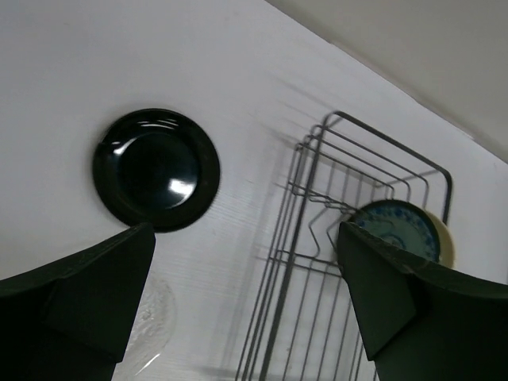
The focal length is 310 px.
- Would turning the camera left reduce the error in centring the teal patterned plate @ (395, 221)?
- no
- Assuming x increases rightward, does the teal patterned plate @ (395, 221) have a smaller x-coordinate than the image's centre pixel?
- no
